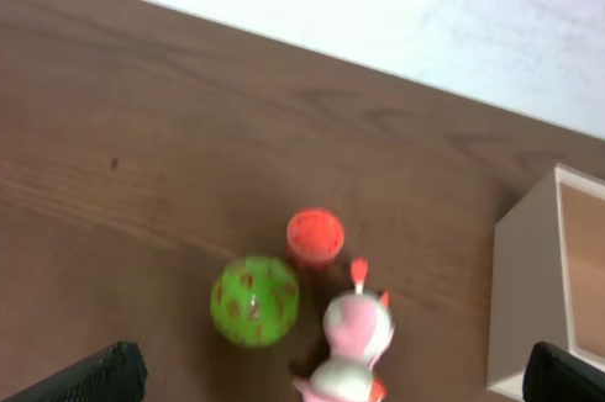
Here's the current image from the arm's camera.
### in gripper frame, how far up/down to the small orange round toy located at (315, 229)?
Down: 0.094 meters

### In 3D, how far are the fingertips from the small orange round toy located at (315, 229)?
Around 0.270 meters

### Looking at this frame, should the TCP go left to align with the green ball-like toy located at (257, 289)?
Yes

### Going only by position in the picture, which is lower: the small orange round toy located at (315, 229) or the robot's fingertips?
The robot's fingertips

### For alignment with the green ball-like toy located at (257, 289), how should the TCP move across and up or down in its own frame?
Left: 0.047 meters, then down: 0.090 meters

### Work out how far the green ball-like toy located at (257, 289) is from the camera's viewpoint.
Around 0.276 meters

